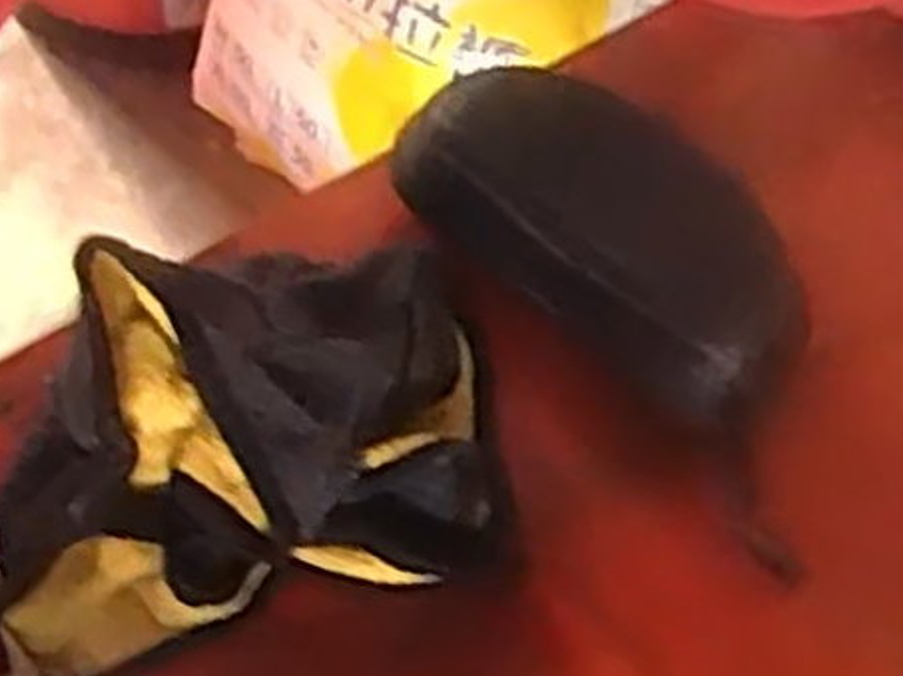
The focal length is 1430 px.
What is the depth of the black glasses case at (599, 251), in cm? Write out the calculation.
Edges: (442, 88), (791, 365)
Actual size ≈ 15.4 cm
Apparent size = √((791 - 442)² + (365 - 88)²) = 446 px
Depth = focal length · actual size / apparent size = 1430 · 15.4 / 446 = 49.4 cm
